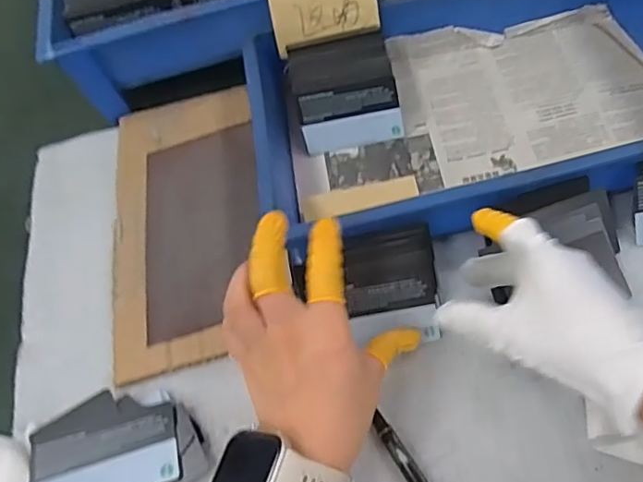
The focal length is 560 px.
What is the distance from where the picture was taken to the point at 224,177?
498 millimetres

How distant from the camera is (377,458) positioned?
0.348 meters

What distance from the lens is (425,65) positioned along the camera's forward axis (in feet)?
1.769

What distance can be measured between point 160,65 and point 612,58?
1.371 ft

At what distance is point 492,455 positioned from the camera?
0.328 m

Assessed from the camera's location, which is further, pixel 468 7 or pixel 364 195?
pixel 468 7

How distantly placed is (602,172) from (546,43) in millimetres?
200

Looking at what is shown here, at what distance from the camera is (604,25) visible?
507mm

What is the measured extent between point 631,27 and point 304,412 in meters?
0.460

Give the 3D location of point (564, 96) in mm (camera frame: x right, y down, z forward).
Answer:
(219, -131, 473)

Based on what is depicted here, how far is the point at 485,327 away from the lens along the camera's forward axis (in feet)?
0.966

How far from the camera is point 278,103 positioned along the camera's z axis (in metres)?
0.520

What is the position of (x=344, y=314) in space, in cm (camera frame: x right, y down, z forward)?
(1.5, 4.2, 32.1)

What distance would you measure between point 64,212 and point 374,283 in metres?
0.288

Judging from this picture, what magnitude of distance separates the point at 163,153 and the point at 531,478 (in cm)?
40.6

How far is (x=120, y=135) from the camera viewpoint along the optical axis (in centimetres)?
56.3

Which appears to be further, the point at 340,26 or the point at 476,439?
the point at 340,26

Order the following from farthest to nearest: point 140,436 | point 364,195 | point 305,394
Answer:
1. point 364,195
2. point 140,436
3. point 305,394

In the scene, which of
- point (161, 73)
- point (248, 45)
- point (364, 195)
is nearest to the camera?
point (364, 195)

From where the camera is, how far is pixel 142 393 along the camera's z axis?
40.8 cm

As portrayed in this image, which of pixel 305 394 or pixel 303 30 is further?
pixel 303 30

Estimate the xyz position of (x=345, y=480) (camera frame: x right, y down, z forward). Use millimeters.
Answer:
(15, 132, 305)

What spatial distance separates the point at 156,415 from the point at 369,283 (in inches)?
6.37
